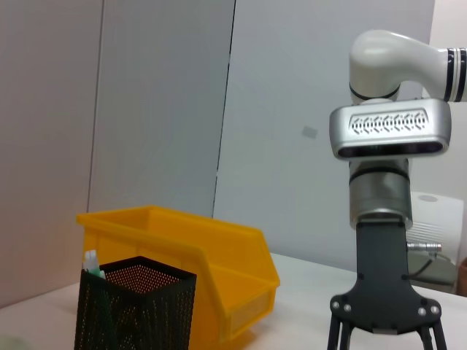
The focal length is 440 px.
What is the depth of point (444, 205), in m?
2.666
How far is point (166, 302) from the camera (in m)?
0.364
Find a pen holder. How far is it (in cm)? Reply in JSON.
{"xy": [139, 309], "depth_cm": 34.2}
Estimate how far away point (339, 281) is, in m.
0.788
